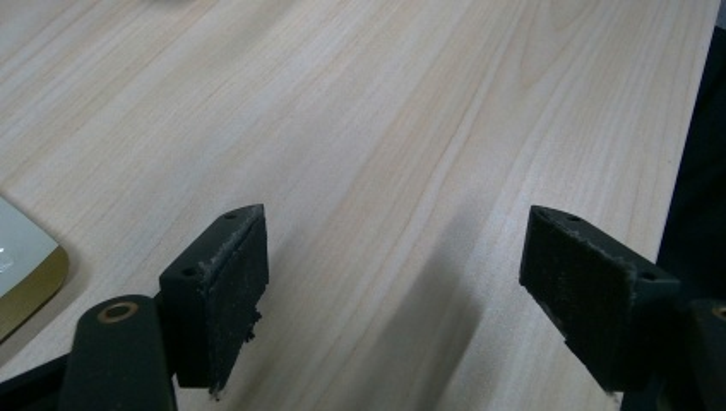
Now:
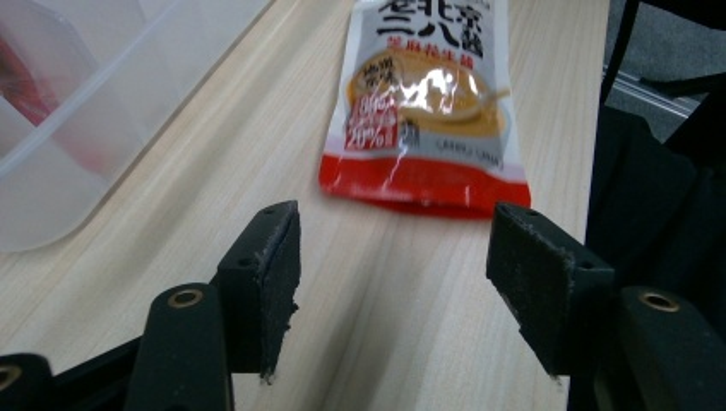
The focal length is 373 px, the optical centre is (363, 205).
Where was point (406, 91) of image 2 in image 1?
out of view
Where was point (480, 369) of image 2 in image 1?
[581, 181]
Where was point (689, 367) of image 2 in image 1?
on the gripper
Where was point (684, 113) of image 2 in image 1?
out of view
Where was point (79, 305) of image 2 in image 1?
[203, 55]
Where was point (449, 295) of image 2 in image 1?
[555, 115]
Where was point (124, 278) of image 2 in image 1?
[244, 41]
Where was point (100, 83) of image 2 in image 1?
out of view
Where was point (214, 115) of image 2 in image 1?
out of view
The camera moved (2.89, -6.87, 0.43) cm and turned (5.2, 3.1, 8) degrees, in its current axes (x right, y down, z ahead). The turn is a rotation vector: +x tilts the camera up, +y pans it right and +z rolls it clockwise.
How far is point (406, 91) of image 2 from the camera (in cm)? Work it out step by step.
Match in image 1: out of view, so can't triangulate
Depth ≈ 17.1 cm
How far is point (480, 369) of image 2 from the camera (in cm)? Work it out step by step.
Match in image 1: (581, 181)
Lens distortion: small
With the camera's turn undone = (581, 181) rotated by (-5.2, -3.1, -8) degrees = (551, 187)
Disparity in y = 187 - 369 = -182 px
Pixels from centre = 187 - 205 = -18 px
Depth = (focal length × move down - pixels from centre × move ahead) / disparity = (373 × (-6.87) - (-18) × 0.43) / (-182) = (-2562.51 - (-7.74)) / (-182) = -2554.77 / (-182) = 14.0 cm
